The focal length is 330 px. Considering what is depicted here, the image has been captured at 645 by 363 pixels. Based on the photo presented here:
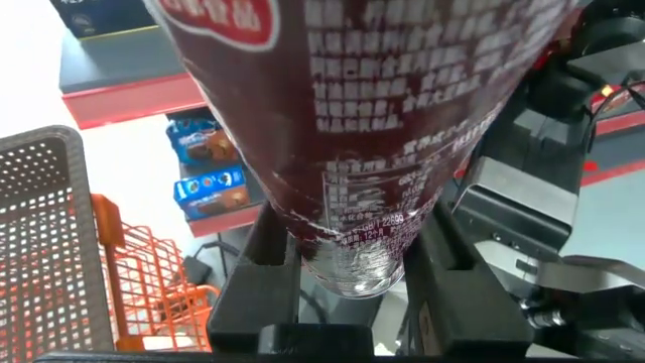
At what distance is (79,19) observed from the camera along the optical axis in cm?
35.0

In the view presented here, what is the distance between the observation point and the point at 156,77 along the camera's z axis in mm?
358

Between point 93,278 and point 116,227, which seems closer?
point 93,278

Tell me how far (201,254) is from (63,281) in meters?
0.765

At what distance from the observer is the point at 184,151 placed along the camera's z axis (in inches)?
26.56

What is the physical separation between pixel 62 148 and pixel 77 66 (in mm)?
101

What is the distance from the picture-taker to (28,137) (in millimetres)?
372

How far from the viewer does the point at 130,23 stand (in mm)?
375

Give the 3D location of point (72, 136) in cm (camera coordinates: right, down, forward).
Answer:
(-28.5, -5.7, 37.9)

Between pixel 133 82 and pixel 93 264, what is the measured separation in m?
0.192

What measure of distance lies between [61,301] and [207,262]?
763mm

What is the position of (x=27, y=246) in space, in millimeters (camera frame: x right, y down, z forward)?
(-344, 71, 388)

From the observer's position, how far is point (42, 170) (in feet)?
1.309

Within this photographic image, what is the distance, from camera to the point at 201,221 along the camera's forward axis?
2.261 feet

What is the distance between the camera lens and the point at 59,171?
408mm

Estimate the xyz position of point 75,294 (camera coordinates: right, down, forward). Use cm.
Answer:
(-27.5, 12.2, 37.1)

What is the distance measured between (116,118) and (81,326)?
0.759 ft

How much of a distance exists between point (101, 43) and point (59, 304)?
297mm

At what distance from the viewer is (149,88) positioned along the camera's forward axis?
0.359m
